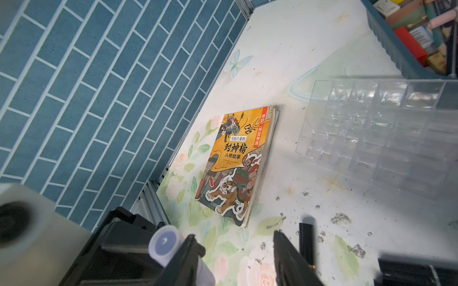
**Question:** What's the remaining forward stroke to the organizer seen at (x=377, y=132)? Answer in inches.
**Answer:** 6.0

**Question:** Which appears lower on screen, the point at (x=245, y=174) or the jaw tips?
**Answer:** the jaw tips

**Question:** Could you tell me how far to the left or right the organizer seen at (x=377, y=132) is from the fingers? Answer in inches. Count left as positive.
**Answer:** -8.1

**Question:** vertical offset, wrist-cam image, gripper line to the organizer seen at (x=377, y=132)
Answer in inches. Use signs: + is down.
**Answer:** -0.2

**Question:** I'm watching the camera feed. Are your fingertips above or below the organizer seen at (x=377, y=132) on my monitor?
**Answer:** below

